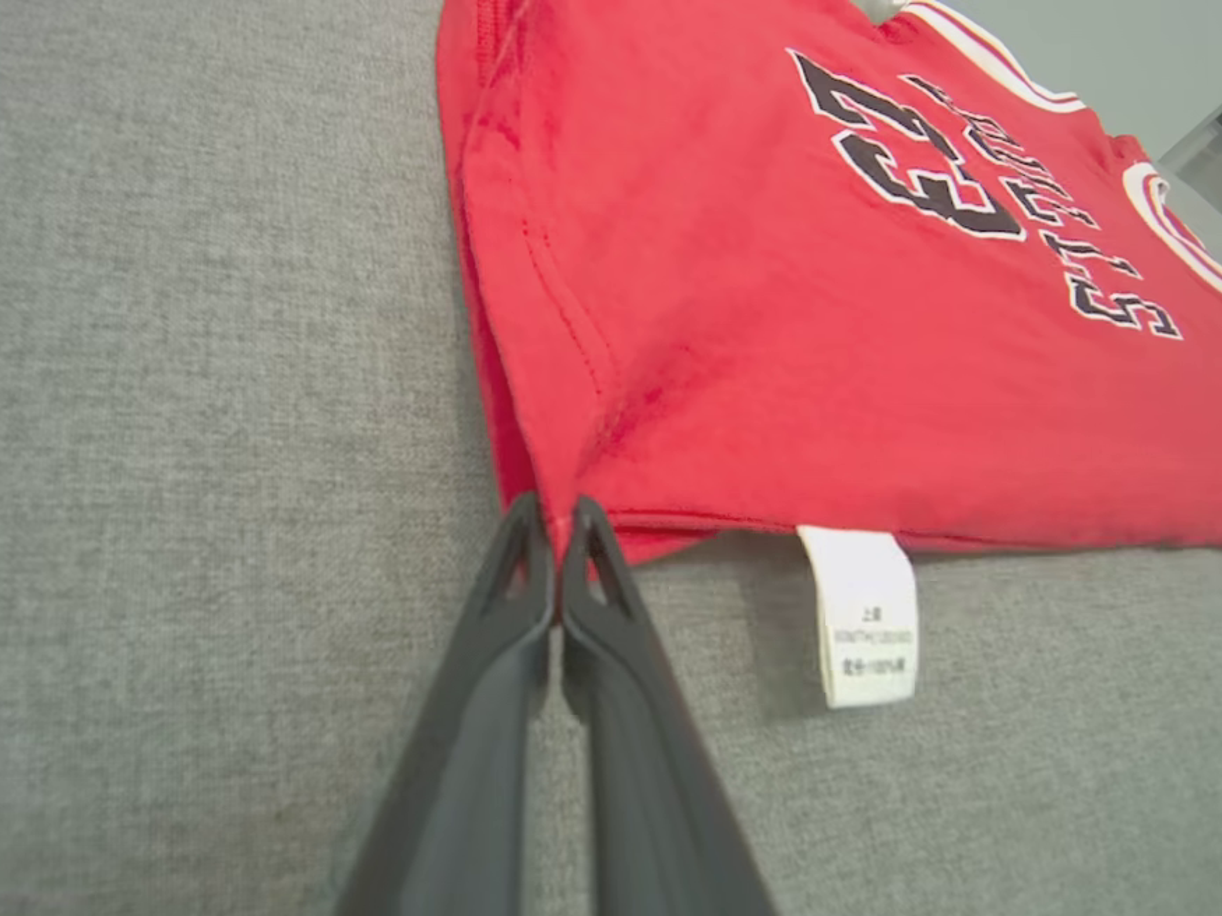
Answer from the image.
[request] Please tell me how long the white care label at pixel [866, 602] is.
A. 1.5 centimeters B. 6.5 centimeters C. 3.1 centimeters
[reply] C. 3.1 centimeters
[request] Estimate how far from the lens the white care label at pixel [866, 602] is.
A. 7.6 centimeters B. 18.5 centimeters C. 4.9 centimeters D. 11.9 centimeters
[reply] D. 11.9 centimeters
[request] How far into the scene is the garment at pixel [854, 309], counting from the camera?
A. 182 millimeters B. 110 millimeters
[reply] A. 182 millimeters
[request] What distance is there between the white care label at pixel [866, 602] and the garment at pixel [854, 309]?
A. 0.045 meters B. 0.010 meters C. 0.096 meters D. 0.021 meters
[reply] C. 0.096 meters
